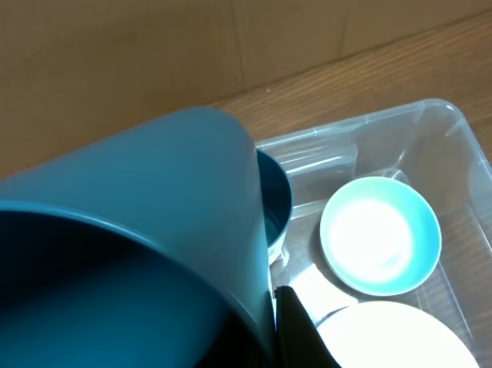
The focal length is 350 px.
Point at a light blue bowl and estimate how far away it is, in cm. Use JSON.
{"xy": [381, 244], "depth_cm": 38.3}
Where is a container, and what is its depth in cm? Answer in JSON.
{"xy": [489, 293], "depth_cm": 35.9}
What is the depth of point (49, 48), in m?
0.33
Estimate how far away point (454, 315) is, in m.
0.38
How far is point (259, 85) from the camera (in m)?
0.50
